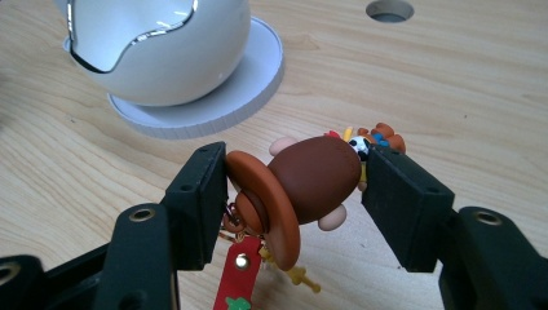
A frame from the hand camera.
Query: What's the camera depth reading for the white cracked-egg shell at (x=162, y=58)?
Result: Around 16.8 cm
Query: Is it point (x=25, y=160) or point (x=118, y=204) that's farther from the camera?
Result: Point (x=25, y=160)
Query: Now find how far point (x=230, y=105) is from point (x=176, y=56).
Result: Around 6.4 cm
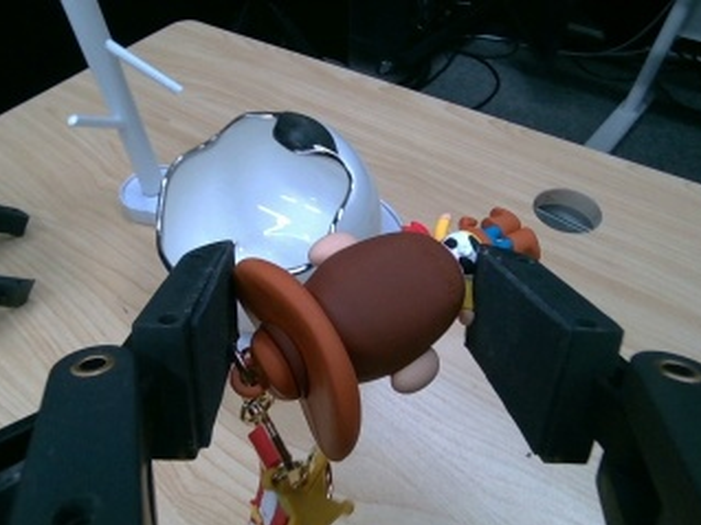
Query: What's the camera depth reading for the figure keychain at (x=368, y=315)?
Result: Around 8.7 cm
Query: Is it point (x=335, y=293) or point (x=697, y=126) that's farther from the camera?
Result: Point (x=697, y=126)
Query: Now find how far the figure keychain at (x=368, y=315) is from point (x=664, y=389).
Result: Around 4.4 cm
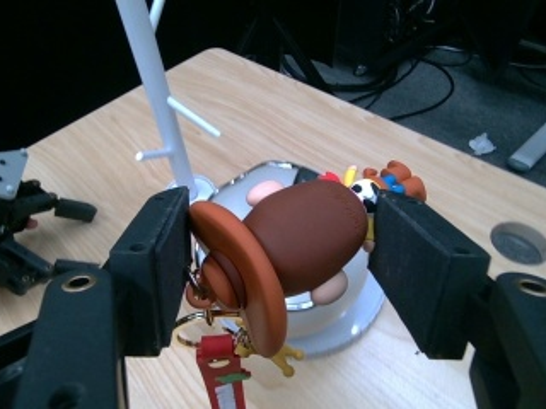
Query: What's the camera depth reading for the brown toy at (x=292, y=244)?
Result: Around 8.7 cm
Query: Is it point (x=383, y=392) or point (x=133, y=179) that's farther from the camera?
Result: Point (x=133, y=179)
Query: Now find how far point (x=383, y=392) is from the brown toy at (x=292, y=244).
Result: Around 24.9 cm
